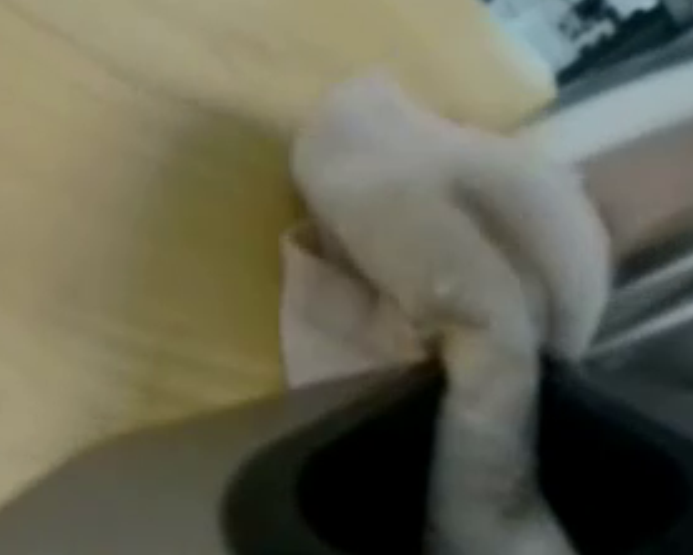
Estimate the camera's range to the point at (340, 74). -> About 22 centimetres from the camera.
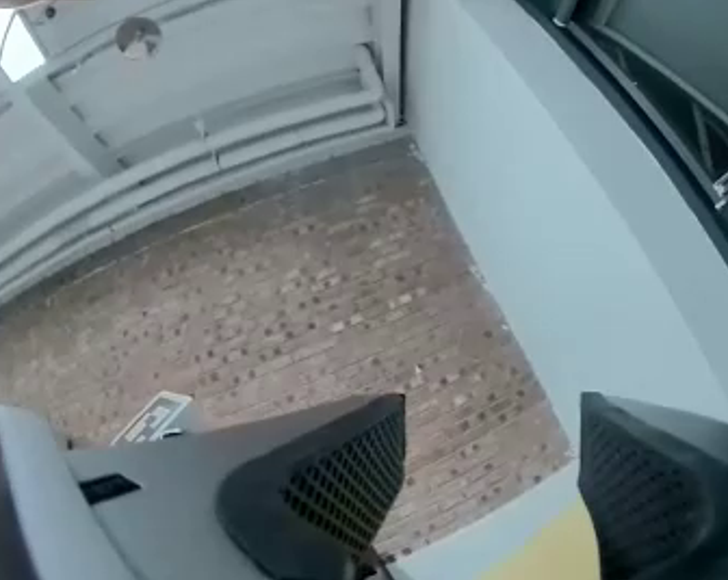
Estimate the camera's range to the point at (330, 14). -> About 146 centimetres from the camera.
